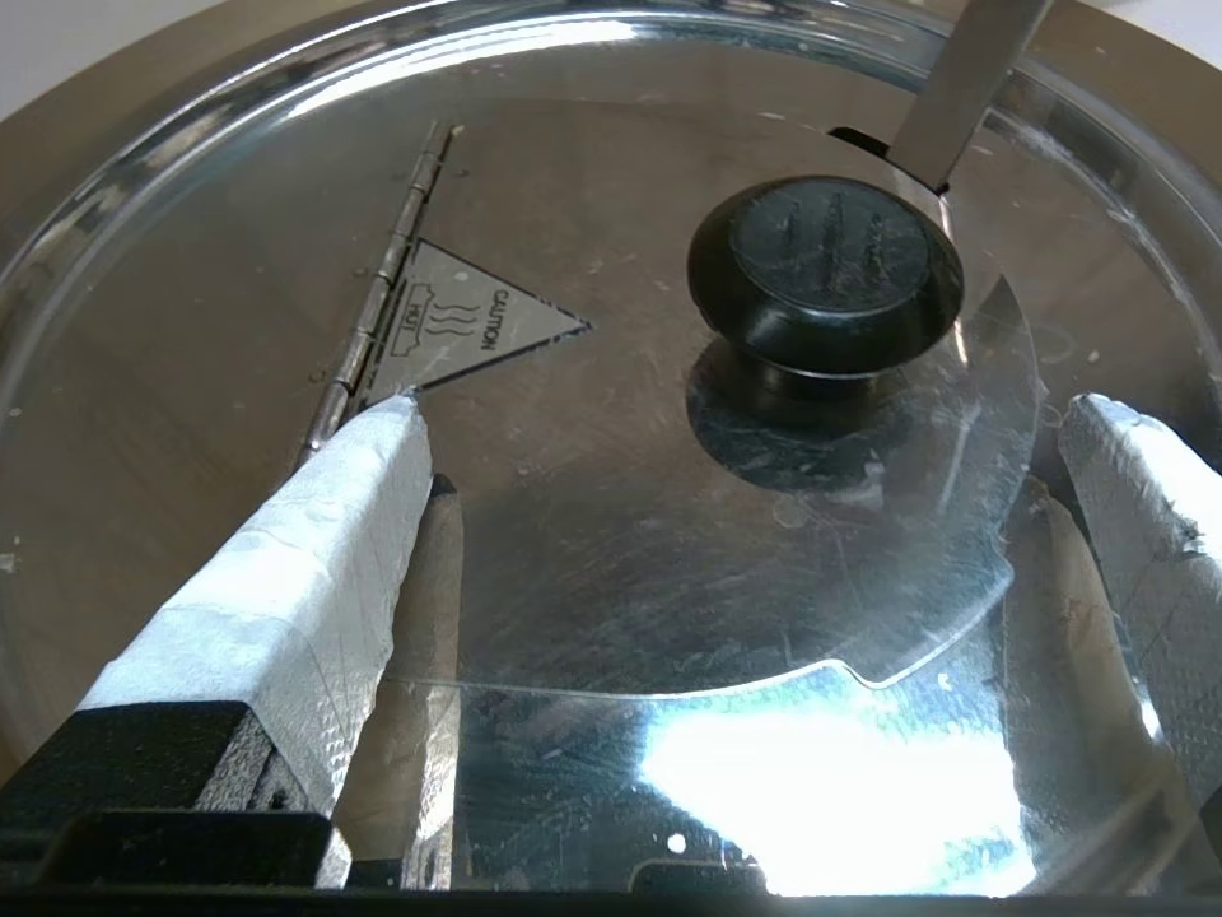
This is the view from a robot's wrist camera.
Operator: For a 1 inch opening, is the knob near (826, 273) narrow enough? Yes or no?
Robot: no
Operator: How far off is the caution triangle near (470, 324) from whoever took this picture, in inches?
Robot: 6.0 inches
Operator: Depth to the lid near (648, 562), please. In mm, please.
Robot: 126 millimeters
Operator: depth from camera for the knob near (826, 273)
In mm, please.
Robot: 127 millimeters
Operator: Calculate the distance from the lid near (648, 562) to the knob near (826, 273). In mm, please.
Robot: 52 millimeters
